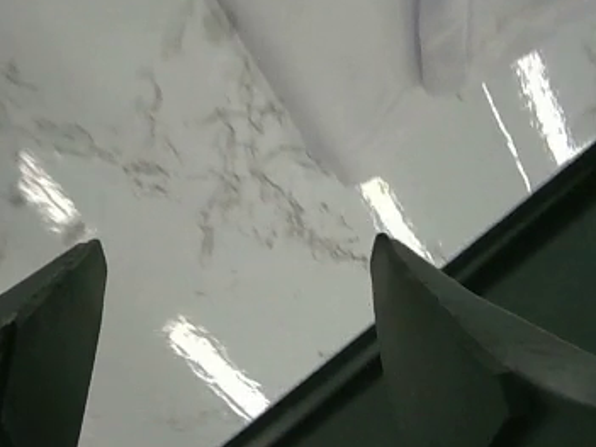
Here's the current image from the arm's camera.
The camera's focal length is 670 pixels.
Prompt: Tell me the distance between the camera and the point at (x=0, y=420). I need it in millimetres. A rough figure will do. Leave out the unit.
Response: 87

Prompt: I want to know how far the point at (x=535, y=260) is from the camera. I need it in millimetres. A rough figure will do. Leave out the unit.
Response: 363

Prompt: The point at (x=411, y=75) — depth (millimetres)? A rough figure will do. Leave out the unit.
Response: 277

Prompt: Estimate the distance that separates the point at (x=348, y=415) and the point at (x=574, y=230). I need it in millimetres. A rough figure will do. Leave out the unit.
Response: 153

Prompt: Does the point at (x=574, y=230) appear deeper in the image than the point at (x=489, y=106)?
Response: yes

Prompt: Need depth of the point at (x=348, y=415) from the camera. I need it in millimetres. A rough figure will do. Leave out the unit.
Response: 355

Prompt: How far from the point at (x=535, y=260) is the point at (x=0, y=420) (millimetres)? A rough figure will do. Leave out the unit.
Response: 321

